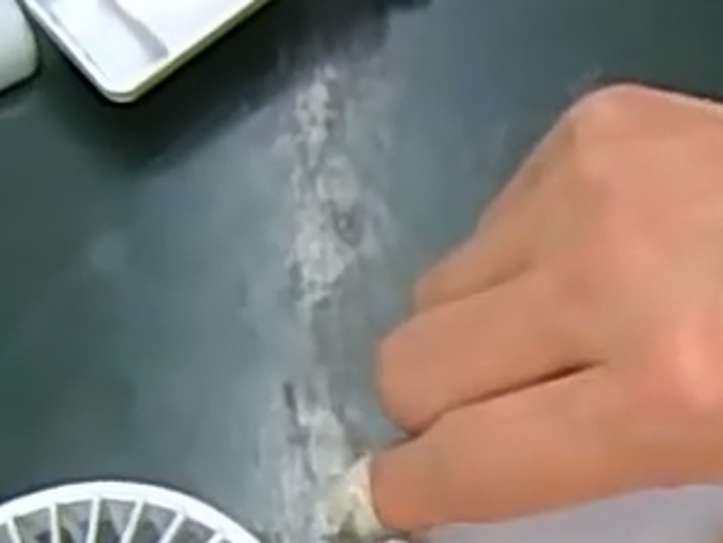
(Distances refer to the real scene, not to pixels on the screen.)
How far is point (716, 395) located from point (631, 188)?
38mm

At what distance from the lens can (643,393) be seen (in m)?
0.224

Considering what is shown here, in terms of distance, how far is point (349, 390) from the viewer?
329mm

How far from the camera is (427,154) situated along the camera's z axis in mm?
354

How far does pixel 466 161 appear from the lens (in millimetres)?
354

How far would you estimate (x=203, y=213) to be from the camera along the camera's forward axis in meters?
0.349

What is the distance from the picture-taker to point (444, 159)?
0.354 meters

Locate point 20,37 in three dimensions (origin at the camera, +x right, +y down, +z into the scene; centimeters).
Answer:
(-8.3, -5.7, 35.8)

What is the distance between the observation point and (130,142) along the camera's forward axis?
0.362 meters

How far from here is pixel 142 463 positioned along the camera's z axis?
32.3 centimetres

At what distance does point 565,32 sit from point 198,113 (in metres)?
0.094

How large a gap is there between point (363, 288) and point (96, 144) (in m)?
0.078

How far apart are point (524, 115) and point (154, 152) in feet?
0.299

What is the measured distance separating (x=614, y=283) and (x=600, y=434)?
0.023 meters

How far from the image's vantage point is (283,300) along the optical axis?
338 mm

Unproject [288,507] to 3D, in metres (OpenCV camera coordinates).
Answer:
(-0.016, 0.051, 0.316)

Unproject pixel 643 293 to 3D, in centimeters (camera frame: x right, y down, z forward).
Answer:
(4.3, 0.3, 22.6)
